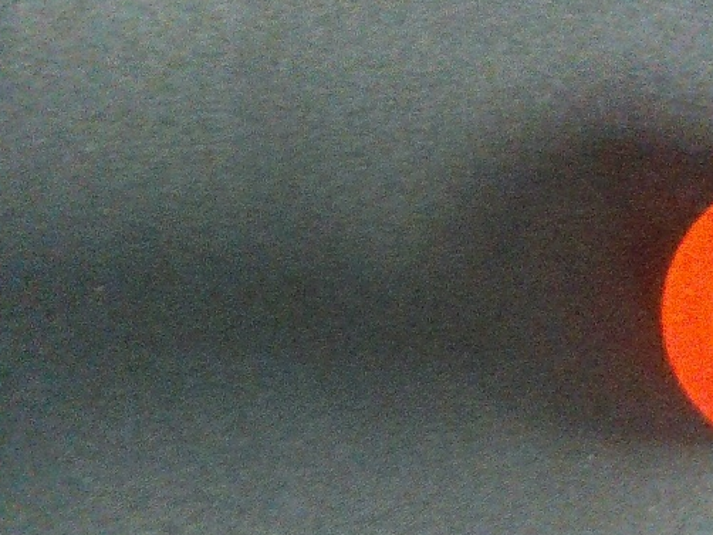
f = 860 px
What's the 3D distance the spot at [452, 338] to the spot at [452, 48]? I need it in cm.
About 6.1 cm, straight-line.
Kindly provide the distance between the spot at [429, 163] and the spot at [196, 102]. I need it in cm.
About 5.1 cm, straight-line.
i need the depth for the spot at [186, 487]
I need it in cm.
It's about 18.1 cm away.
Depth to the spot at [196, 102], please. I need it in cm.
It's 18.3 cm away.
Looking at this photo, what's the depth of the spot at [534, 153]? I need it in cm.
Roughly 18.0 cm from the viewpoint.
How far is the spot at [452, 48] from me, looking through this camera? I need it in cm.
18.2 cm or so.
